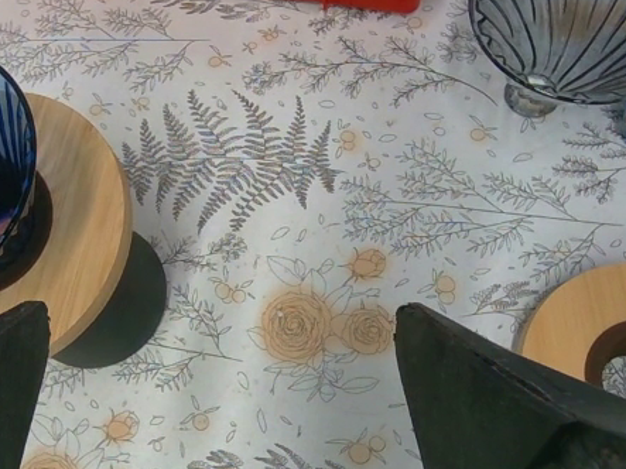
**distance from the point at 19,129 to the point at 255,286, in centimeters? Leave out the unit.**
19.3

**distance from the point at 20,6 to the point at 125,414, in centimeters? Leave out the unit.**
31.2

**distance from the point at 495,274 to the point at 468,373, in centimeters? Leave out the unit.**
26.7

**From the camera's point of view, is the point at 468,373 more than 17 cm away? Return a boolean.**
False

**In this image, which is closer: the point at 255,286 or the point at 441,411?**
point at 441,411

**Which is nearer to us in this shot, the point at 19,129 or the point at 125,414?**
point at 19,129

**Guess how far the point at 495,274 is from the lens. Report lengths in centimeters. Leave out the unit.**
36.5

